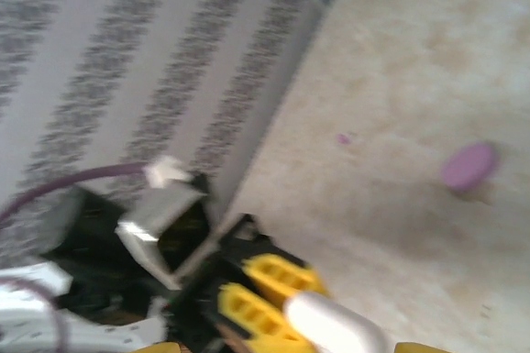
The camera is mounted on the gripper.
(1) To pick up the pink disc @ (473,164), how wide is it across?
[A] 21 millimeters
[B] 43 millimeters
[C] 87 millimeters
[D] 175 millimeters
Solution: [B] 43 millimeters
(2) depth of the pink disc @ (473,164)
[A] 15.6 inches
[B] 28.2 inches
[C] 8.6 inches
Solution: [A] 15.6 inches
